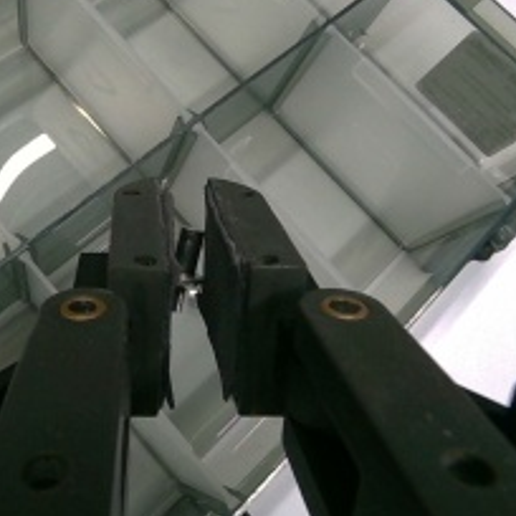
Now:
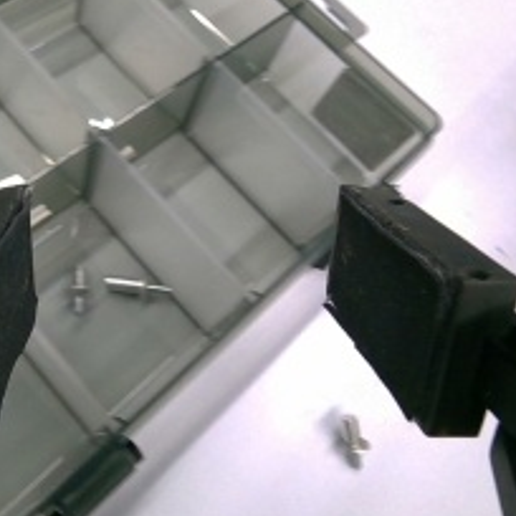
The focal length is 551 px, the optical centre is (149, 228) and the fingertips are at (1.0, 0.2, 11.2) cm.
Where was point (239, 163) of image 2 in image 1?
[339, 148]
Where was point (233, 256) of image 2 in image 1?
[335, 257]
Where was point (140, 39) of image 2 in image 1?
out of view
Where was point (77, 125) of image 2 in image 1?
[161, 105]
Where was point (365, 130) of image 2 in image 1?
[488, 107]
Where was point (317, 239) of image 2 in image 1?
[426, 238]
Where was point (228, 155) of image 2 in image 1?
[326, 139]
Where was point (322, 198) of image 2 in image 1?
[452, 195]
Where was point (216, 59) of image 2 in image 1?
[327, 23]
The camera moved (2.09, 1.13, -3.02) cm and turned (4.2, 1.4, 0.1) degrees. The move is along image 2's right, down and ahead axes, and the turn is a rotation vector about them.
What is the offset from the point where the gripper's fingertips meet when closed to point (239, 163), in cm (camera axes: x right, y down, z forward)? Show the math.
In image 1: (339, 148)
Lens distortion: small
Corrected for the turn = (339, 148) rotated by (-4.2, -1.4, -0.1) degrees = (323, 189)
Parallax in x = 323 - 239 = 84 px
Pixels from centre = 323 - 149 = 174 px
Depth = (focal length × move right - pixels from centre × move ahead) / parallax = (551 × 2.09 - 174 × (-3.02)) / 84 = (1151.59 - (-525.48)) / 84 = 1677.07 / 84 = 20.0 cm
Right of the camera = (x - centre x) × depth / focal length = (239 - 149) × 20.0 / 551 = 3.3 cm
Down from the camera = (y - centre y) × depth / focal length = (163 - 228) × 20.0 / 551 = -2.4 cm
From the fingertips = (right, down, depth) - fingertips = (3.3, -2.4, 20.0) - (1.0, 0.2, 11.2) = (2.3, -2.6, 8.8) cm
Between the fingers? no
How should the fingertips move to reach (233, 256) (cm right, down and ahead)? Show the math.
In image 1: (335, 257)
Lens distortion: small
Corrected for the turn = (335, 257) rotated by (-4.2, -1.4, -0.1) degrees = (321, 297)
Parallax in x = 321 - 233 = 88 px
Pixels from centre = 321 - 149 = 172 px
Depth = (focal length × move right - pixels from centre × move ahead) / parallax = (551 × 2.09 - 172 × (-3.02)) / 88 = (1151.59 - (-519.44)) / 88 = 1671.03 / 88 = 19.0 cm
Right of the camera = (x - centre x) × depth / focal length = (233 - 149) × 19.0 / 551 = 2.9 cm
Down from the camera = (y - centre y) × depth / focal length = (256 - 228) × 19.0 / 551 = 1.0 cm
From the fingertips = (right, down, depth) - fingertips = (2.9, 1.0, 19.0) - (1.0, 0.2, 11.2) = (1.9, 0.8, 7.8) cm
Between the fingers? no
